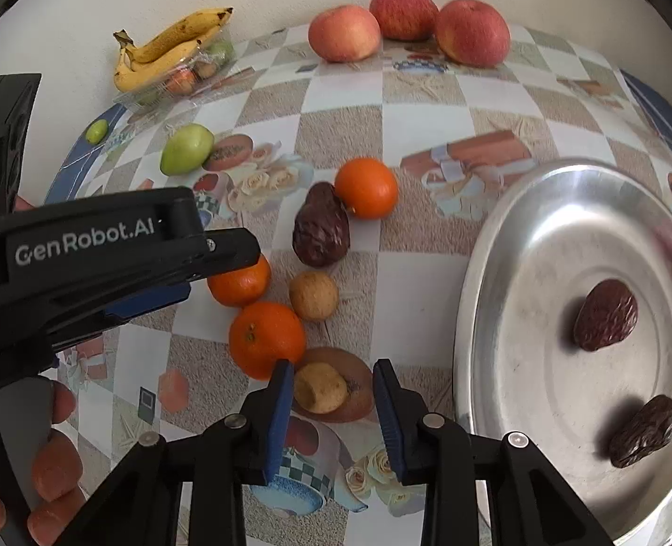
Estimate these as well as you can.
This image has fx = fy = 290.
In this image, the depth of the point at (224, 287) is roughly 5.8 in.
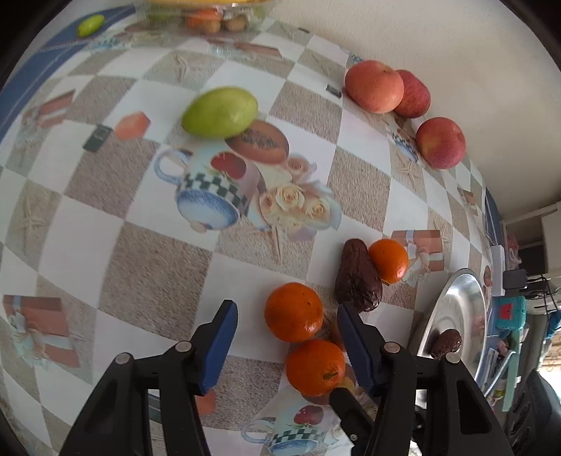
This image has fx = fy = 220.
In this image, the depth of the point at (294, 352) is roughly 4.8 in.
